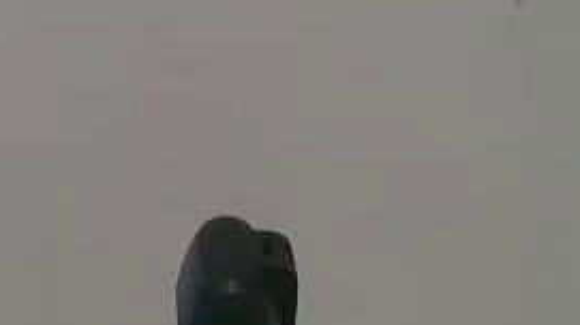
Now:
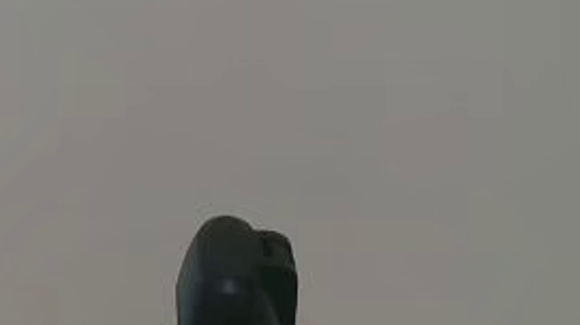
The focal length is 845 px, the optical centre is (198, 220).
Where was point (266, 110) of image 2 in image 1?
[186, 134]
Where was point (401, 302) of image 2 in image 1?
[299, 316]
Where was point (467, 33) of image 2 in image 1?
[370, 77]
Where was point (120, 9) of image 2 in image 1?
[54, 30]
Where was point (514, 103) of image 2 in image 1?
[408, 142]
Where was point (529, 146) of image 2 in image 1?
[419, 181]
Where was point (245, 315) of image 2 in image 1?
moved
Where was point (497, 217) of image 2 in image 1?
[388, 242]
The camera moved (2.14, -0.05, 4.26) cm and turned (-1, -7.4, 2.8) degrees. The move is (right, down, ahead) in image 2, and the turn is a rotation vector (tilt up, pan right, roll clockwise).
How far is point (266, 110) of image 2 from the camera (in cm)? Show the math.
Same point in image 1: (186, 134)
Lens distortion: small
With the camera's turn undone = (186, 134) rotated by (1, 7.4, -2.8) degrees = (291, 116)
Disparity in x = 291 - 266 = 25 px
Pixels from centre = 291 - 198 = 93 px
Depth = (focal length * move right - pixels from centre * move ahead) / disparity = (845 * 2.14 - 93 * 4.26) / 25 = (1808.3 - 396.18) / 25 = 1412.12 / 25 = 56.5 cm
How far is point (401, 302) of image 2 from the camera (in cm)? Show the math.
Same point in image 1: (299, 316)
Lens distortion: small
With the camera's turn undone = (299, 316) rotated by (1, 7.4, -2.8) degrees = (416, 295)
Disparity in x = 416 - 401 = 15 px
Pixels from centre = 416 - 198 = 218 px
Depth = (focal length * move right - pixels from centre * move ahead) / disparity = (845 * 2.14 - 218 * 4.26) / 15 = (1808.3 - 928.68) / 15 = 879.62 / 15 = 58.6 cm
